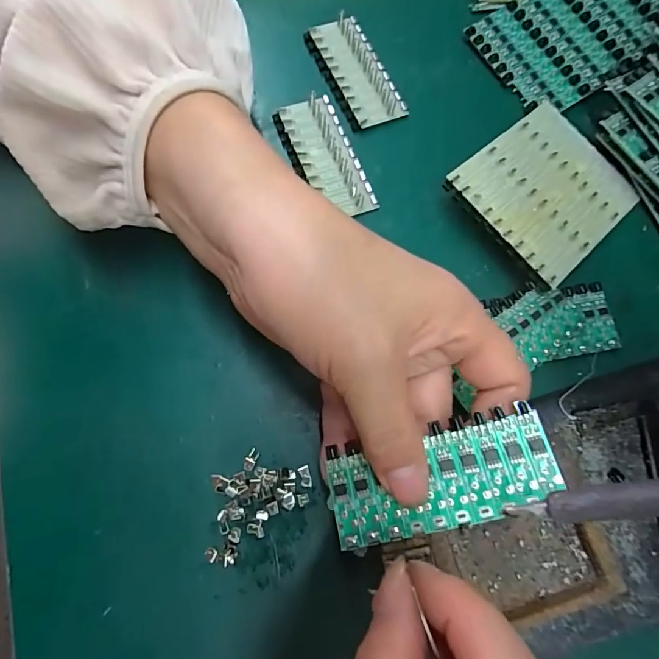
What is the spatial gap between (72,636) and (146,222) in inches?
7.15

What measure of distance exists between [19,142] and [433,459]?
21.3 cm

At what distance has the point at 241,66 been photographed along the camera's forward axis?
193 mm

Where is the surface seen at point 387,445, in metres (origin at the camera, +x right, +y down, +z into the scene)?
(0.019, 0.039, 0.142)

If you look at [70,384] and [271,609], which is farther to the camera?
[70,384]

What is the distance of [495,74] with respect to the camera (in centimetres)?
26.7

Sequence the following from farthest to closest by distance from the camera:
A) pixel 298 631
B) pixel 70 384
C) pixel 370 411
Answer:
pixel 70 384, pixel 298 631, pixel 370 411

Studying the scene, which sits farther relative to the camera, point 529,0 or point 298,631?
point 529,0

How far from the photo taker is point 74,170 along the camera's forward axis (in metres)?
0.183

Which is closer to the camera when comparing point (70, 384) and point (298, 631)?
point (298, 631)

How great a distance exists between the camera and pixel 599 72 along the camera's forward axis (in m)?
0.263

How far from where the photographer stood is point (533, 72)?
26.5cm

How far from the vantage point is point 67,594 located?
18.8 centimetres

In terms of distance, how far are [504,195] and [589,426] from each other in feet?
0.409

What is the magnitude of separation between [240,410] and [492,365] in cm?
12.1

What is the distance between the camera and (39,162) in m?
0.184

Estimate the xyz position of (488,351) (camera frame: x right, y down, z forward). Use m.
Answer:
(0.058, 0.008, 0.155)

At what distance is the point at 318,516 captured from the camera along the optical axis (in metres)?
0.200

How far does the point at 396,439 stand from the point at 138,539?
135 mm

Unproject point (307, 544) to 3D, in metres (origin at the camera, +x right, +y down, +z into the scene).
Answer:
(-0.010, 0.100, 0.197)

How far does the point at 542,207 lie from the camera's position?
232 millimetres

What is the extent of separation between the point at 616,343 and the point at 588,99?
15.3 centimetres

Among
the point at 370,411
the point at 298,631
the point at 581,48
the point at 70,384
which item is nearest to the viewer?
the point at 370,411
